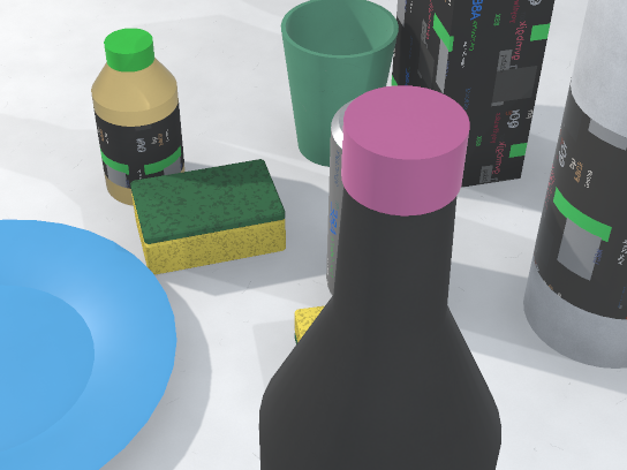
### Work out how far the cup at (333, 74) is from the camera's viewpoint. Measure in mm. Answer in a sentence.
The range from the camera to the cup at (333, 74) is 654 millimetres.

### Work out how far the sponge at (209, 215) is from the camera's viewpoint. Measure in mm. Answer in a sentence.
The range from the camera to the sponge at (209, 215) is 627 millimetres.

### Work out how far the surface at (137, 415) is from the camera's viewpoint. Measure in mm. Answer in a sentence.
The range from the camera to the surface at (137, 415) is 537 millimetres.

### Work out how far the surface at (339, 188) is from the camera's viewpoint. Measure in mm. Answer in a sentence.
The range from the camera to the surface at (339, 188) is 559 millimetres.

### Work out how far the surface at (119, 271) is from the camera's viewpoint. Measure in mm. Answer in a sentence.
The range from the camera to the surface at (119, 271) is 618 millimetres.

